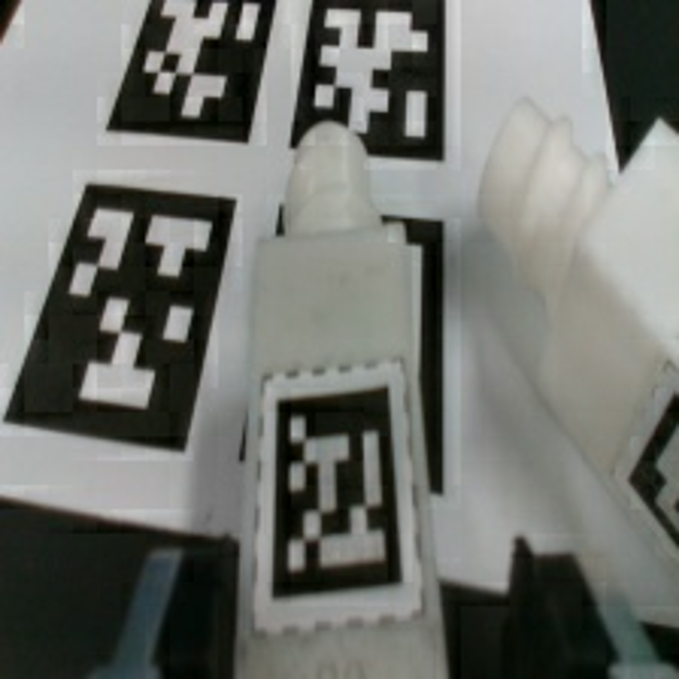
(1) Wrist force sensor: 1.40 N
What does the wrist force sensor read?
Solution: 1.40 N
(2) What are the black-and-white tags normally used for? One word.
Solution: Tracking
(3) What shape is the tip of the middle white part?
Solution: It is rounded, like a dome.
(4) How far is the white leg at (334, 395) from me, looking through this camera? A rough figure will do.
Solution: Its depth is about 8 cm.
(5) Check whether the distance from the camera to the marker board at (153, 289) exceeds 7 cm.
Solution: Yes
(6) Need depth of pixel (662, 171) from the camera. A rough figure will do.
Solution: Estimated at 10 cm.
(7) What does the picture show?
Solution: Two white plastic parts with ridged ends and black-and-white tags are seen above a white sheet printed with similar markers.
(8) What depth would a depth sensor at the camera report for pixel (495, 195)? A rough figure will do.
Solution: Looks like 11 cm.
